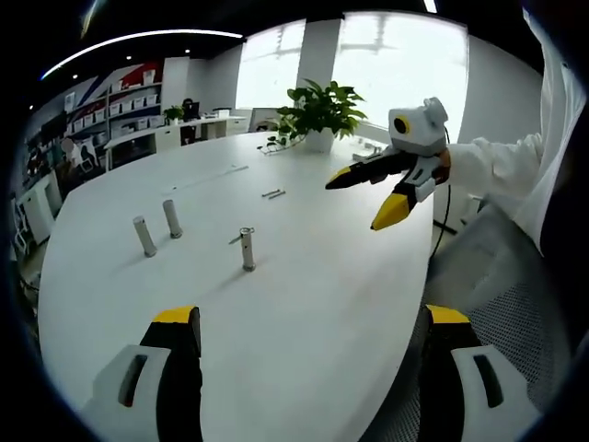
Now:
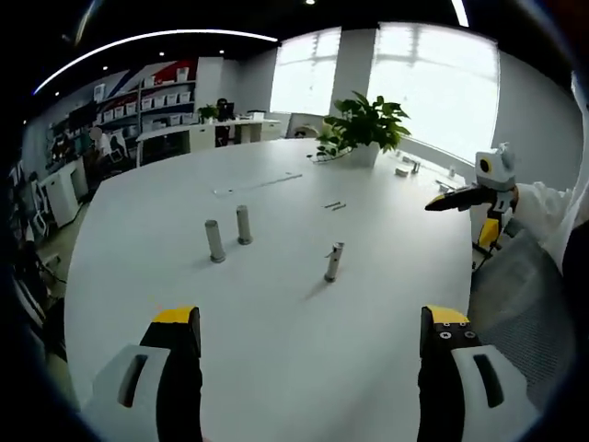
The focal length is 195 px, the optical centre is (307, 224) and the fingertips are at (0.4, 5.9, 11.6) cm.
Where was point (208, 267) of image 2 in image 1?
[138, 263]
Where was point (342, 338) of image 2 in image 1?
[253, 331]
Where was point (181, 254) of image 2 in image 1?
[121, 253]
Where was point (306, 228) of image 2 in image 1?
[237, 218]
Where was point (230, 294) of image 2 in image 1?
[154, 287]
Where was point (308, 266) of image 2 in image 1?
[229, 256]
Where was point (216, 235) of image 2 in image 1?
[144, 231]
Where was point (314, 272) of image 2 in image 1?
[232, 261]
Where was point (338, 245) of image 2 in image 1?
[245, 230]
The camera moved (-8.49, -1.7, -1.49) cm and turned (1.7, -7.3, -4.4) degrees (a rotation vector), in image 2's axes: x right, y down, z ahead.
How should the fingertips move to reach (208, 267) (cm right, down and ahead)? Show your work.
Same point in image 1: (138, 263)
Lens distortion: too large to triangulate
Depth by eye ≈ 26.4 cm
Right of the camera ≈ -15.0 cm
Down from the camera ≈ 6.5 cm
Offset = (right, down, depth) - fingertips = (-15.0, 6.5, 26.4) - (0.4, 5.9, 11.6) = (-15.4, 0.6, 14.8) cm
Is that point where the fingertips would close? no
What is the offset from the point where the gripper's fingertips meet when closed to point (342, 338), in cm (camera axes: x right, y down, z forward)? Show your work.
Same point in image 1: (253, 331)
Lens distortion: too large to triangulate
Depth by eye ≈ 19.9 cm
Right of the camera ≈ 4.2 cm
Down from the camera ≈ 13.4 cm
Offset = (right, down, depth) - fingertips = (4.2, 13.4, 19.9) - (0.4, 5.9, 11.6) = (3.8, 7.5, 8.3) cm
Is that point where the fingertips would close? no
